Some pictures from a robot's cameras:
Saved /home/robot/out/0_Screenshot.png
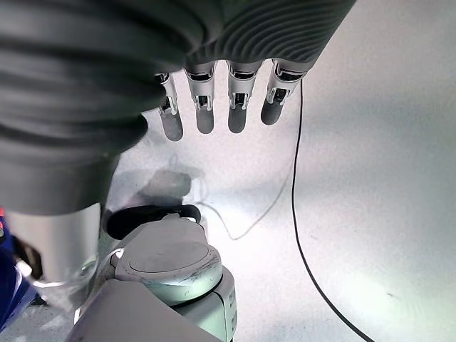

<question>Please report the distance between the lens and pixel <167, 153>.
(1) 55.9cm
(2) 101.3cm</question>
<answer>(1)</answer>
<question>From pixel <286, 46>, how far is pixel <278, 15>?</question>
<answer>1.7cm.</answer>
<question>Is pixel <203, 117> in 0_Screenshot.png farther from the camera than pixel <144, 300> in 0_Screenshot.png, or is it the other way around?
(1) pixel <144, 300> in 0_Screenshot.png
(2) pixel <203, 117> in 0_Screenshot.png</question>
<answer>(2)</answer>
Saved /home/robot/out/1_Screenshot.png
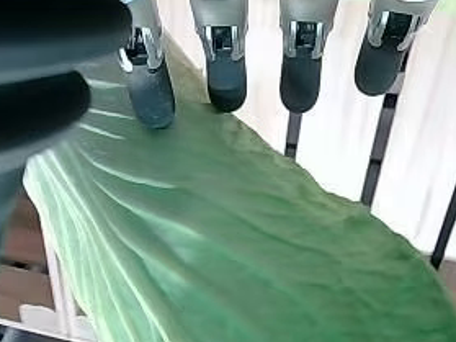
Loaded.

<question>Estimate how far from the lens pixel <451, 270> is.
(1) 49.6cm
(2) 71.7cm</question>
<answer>(1)</answer>
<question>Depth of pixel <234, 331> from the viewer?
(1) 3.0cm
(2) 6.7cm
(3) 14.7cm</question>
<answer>(3)</answer>
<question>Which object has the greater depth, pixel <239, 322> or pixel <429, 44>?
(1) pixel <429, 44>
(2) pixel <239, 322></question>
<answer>(1)</answer>
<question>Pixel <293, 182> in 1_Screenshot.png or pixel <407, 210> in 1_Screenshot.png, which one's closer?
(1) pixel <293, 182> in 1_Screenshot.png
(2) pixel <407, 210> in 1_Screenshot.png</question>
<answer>(1)</answer>
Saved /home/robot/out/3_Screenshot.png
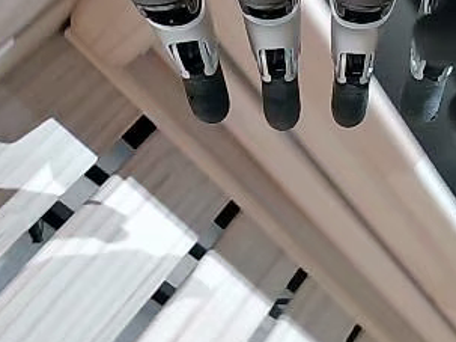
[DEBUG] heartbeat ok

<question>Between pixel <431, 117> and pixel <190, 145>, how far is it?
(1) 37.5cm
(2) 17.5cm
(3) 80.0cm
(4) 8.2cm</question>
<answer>(2)</answer>
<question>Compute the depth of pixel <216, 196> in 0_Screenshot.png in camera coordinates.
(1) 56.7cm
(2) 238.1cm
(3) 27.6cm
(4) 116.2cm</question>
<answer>(1)</answer>
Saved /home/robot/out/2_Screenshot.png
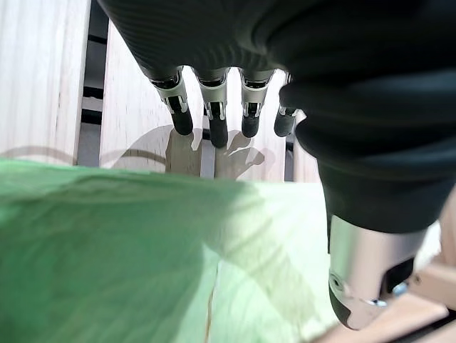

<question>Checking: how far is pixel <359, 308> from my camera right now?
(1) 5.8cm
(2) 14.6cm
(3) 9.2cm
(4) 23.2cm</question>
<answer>(3)</answer>
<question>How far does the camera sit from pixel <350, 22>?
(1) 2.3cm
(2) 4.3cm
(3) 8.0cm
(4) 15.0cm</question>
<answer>(2)</answer>
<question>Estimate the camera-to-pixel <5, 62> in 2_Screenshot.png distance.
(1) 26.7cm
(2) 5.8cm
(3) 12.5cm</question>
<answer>(3)</answer>
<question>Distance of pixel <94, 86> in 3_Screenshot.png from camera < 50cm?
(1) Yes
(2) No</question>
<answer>(1)</answer>
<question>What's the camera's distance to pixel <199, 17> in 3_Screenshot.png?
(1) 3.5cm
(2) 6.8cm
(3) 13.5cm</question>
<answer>(3)</answer>
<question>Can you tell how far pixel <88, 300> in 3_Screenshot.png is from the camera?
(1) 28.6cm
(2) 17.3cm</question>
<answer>(1)</answer>
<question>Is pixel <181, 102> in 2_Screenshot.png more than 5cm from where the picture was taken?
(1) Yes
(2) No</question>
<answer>(1)</answer>
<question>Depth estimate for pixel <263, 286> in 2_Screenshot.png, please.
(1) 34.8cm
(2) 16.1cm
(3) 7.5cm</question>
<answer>(2)</answer>
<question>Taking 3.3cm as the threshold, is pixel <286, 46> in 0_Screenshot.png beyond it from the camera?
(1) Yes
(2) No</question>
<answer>(1)</answer>
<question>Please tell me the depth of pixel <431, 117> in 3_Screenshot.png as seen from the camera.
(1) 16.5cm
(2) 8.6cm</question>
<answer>(1)</answer>
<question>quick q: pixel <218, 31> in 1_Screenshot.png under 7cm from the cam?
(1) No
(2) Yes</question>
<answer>(1)</answer>
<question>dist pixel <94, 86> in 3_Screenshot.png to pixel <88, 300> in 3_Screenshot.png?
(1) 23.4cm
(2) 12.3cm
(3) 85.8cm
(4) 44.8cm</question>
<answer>(2)</answer>
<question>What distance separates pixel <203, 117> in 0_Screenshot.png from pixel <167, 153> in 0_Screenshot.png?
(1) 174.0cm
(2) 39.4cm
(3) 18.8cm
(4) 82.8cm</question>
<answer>(2)</answer>
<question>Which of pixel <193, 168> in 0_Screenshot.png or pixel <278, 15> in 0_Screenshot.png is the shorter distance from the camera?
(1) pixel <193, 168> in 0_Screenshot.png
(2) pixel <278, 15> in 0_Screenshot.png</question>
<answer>(2)</answer>
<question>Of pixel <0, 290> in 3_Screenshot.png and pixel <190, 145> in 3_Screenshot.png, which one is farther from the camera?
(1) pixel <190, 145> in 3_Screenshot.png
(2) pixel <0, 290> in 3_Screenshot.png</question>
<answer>(1)</answer>
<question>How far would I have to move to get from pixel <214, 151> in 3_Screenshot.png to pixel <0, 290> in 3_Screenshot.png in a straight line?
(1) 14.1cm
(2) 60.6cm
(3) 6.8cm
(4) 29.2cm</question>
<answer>(1)</answer>
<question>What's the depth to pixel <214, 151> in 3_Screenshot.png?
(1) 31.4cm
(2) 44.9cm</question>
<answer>(1)</answer>
